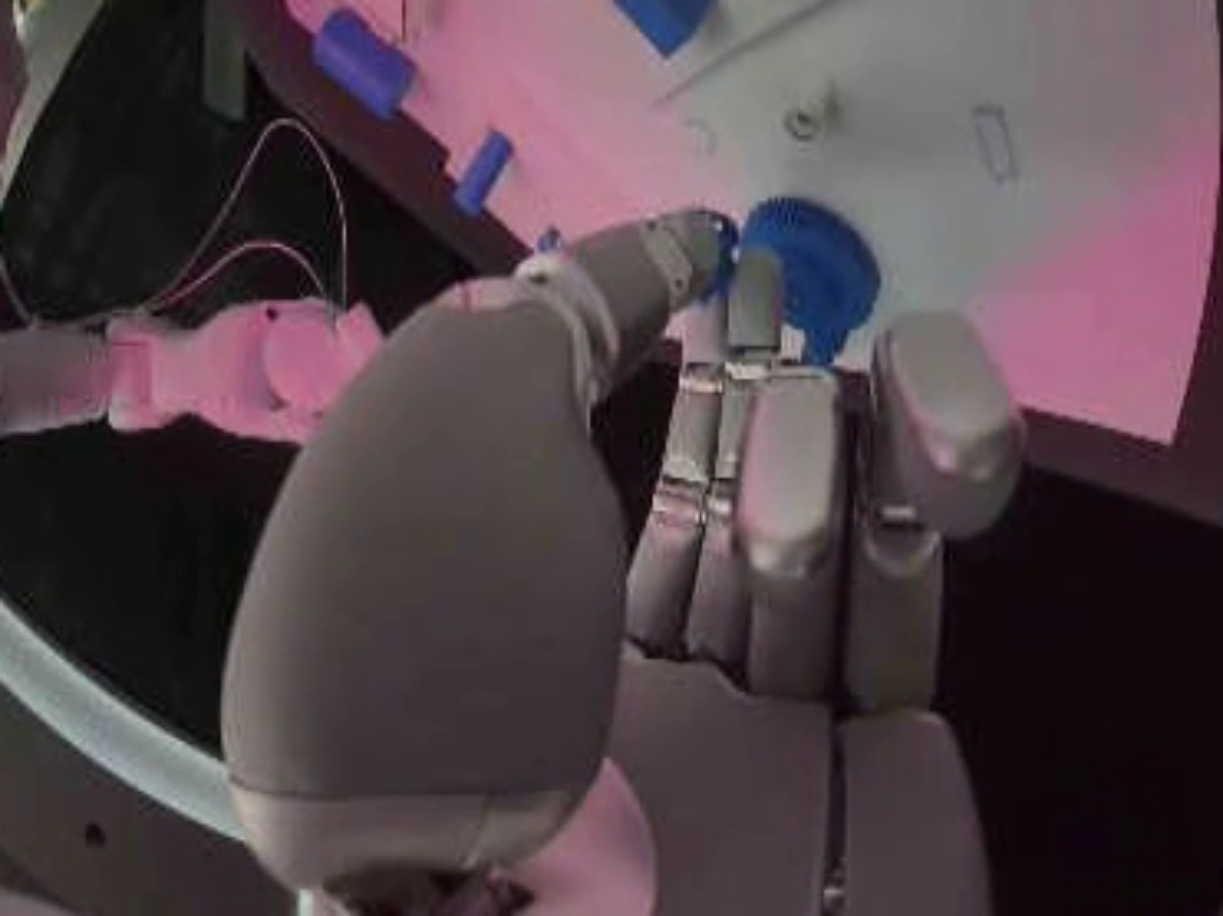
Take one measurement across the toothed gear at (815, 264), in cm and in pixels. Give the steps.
True span ≈ 5.3 cm
Edge pixels: (776, 198), (855, 330)
Span in the image = √((855 - 776)² + (330 - 198)²) = 154 px
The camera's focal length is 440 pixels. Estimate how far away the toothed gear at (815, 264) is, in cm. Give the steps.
Depth = focal length · true span / span in the image = 440 · 5.3 / 154 = 15.1 cm
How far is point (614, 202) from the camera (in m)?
0.233
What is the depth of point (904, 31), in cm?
7.6
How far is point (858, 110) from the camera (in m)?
0.103
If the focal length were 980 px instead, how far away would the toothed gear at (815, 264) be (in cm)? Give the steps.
Depth = focal length · true span / span in the image = 980 · 5.3 / 154 = 33.7 cm
